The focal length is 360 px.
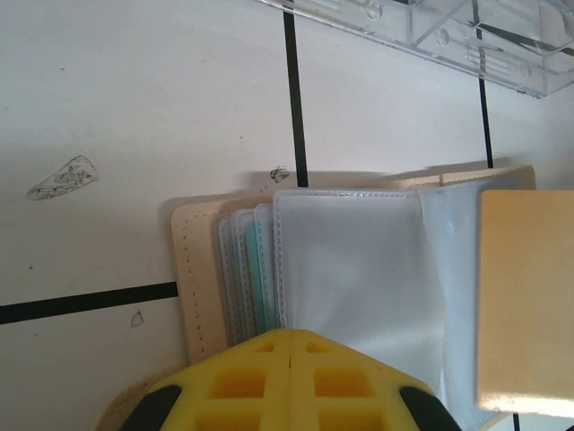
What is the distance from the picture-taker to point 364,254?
0.364 ft

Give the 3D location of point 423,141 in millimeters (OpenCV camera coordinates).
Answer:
(55, -30, 140)

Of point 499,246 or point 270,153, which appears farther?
point 499,246

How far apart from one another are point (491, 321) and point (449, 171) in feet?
0.203

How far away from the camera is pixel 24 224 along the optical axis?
0.079 metres

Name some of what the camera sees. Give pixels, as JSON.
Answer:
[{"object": "clear sleeves", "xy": [359, 269]}]

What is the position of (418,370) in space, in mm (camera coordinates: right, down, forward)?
(46, 53, 121)

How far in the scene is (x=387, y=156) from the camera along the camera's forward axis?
13.1 centimetres

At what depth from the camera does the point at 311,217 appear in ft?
0.336

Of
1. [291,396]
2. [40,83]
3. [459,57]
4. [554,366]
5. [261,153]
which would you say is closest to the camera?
[291,396]

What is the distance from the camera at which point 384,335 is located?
11.4cm

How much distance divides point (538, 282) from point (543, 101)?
0.351 ft

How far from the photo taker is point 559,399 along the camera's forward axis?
0.417ft

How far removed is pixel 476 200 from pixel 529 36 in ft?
0.351

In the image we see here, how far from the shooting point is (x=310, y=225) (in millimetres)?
102

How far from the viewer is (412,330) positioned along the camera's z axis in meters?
0.120

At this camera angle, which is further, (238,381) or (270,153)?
(270,153)

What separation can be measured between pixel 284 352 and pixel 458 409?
0.319ft
